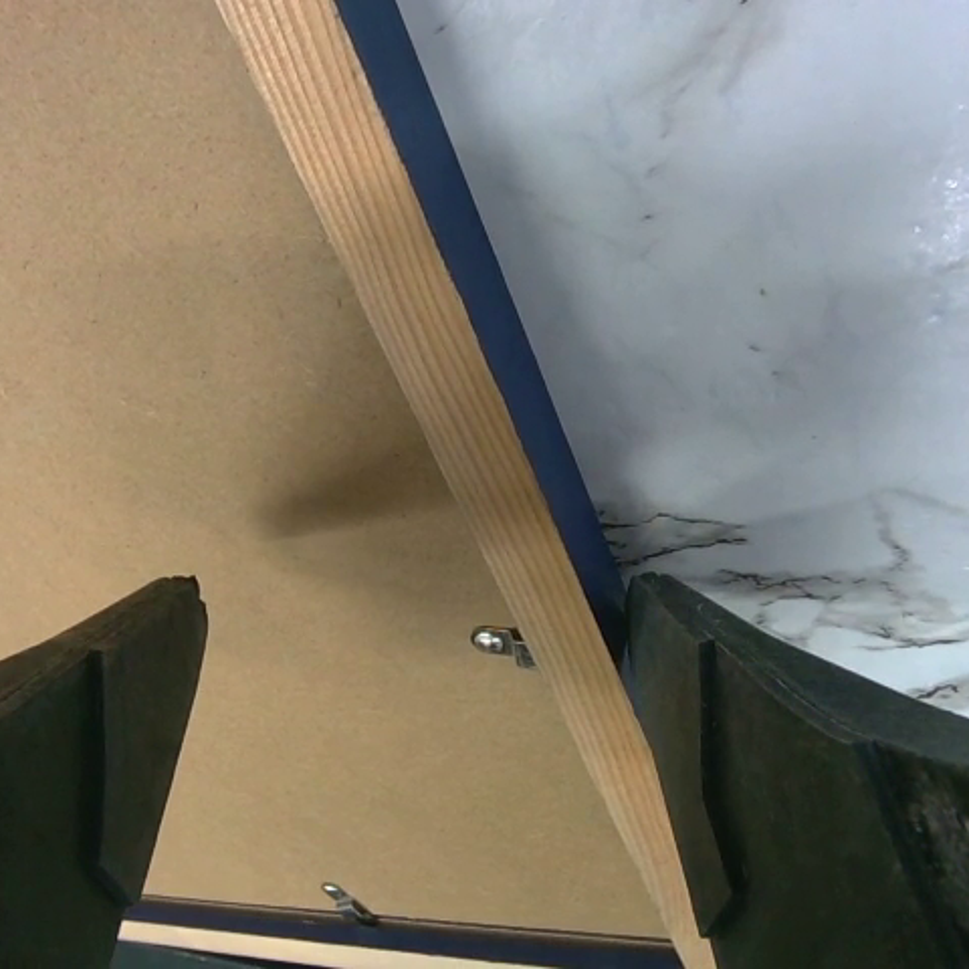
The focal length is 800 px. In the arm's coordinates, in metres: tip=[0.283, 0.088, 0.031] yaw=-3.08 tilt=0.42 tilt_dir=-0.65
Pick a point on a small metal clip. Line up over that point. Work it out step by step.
Small metal clip: pixel (495, 640)
Where the gripper would land: (435, 552)
Offset right in the image ≈ 0.013 m
Offset up in the image ≈ -0.020 m
Image right, in the arm's axes = (cos(yaw), sin(yaw)) = (cos(-3.08), sin(-3.08)) = (-0.998, -0.062)
Image up, in the arm's axes = (-sin(yaw), cos(yaw)) = (0.062, -0.998)
Move = offset right × image right + offset up × image up = 0.013 × (-0.998, -0.062) + (-0.020) × (0.062, -0.998) = (-0.014, 0.019) m
Goal = tip + move = (0.283, 0.088) + (-0.014, 0.019) = (0.269, 0.107) m
Length of the move = √((-0.014)² + 0.019²) = 0.024 m
Lined up to begin with (within 0.02 m)? 0.024 ≥ 0.02, so no
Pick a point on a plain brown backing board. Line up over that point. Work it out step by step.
Plain brown backing board: pixel (91, 372)
Where the gripper would land: (435, 552)
Offset right in the image ≈ -0.073 m
Offset up in the image ≈ 0.030 m
Image right, in the arm's axes = (cos(yaw), sin(yaw)) = (cos(-3.08), sin(-3.08)) = (-0.998, -0.062)
Image up, in the arm's axes = (-sin(yaw), cos(yaw)) = (0.062, -0.998)
Move = offset right × image right + offset up × image up = -0.073 × (-0.998, -0.062) + 0.030 × (0.062, -0.998) = (0.075, -0.025) m
Goal = tip + move = (0.283, 0.088) + (0.075, -0.025) = (0.358, 0.063) m
Length of the move = √(0.075² + (-0.025)²) = 0.079 m
Lined up to begin with (within 0.02 m)? 0.079 ≥ 0.02, so no
